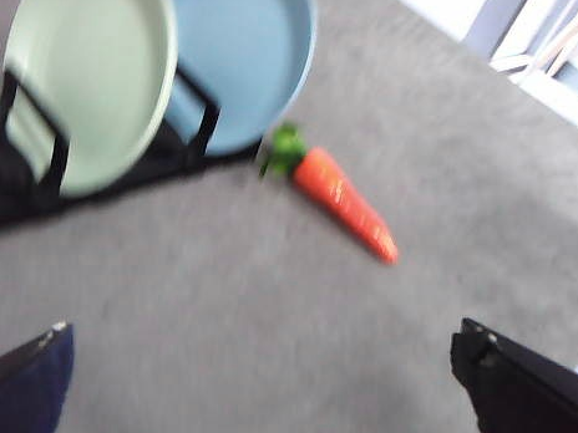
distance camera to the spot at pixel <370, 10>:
101 cm.
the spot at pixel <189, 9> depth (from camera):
59 cm.
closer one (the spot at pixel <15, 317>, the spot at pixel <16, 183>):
The spot at pixel <15, 317>.
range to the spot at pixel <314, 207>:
58 cm.
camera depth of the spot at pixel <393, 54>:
91 cm.
